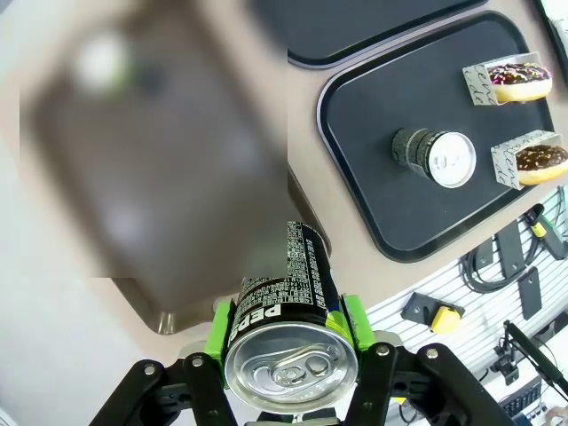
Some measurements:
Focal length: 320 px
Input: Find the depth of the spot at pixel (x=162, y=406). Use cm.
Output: Somewhere near 10.2 cm.
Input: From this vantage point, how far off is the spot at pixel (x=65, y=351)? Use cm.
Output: Depth: 48.2 cm.
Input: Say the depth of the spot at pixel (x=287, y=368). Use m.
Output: The camera is 0.113 m from the spot at pixel (x=287, y=368).
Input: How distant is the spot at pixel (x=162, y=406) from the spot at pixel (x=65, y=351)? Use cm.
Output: Best guess: 56.6 cm.
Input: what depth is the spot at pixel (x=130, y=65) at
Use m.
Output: I'd say 0.334 m.
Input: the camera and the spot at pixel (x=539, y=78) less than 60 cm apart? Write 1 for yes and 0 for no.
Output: 1
